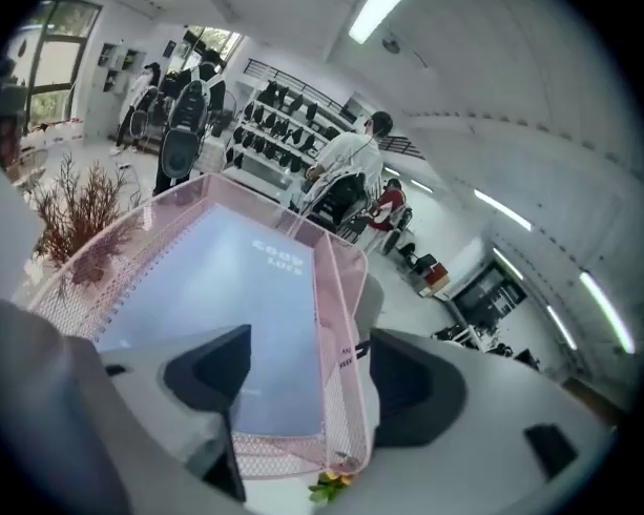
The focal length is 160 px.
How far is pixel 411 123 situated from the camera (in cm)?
228.6

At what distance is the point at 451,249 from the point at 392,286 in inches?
89.58

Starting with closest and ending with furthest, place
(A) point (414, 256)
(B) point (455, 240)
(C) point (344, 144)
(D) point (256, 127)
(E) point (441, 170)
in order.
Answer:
(C) point (344, 144), (D) point (256, 127), (E) point (441, 170), (B) point (455, 240), (A) point (414, 256)

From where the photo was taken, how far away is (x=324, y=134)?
7.299 feet

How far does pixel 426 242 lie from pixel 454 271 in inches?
48.98

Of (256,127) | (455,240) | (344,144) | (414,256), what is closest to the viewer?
(344,144)

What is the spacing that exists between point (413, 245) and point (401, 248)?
404 mm

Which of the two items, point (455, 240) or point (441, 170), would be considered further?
point (455, 240)

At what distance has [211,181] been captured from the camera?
21.9 cm

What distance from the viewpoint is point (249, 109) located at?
1.701 metres

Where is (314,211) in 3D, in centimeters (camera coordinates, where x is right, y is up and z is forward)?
(-5.1, 32.6, 110.6)

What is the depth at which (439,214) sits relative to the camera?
4304 mm

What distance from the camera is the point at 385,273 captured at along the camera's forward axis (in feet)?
12.473

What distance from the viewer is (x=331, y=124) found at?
7.014ft

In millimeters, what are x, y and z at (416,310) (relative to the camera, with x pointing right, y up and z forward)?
(2189, -1223, 3342)

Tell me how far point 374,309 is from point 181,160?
6.904 ft

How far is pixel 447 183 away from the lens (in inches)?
128.66

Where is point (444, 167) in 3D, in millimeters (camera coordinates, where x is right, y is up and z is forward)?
(2937, 2081, 2984)

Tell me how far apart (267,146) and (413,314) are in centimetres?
423.7

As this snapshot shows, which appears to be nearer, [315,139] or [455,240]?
[315,139]

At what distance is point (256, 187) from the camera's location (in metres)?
2.582

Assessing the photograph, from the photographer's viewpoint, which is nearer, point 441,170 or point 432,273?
point 441,170

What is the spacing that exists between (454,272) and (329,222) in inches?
197.11
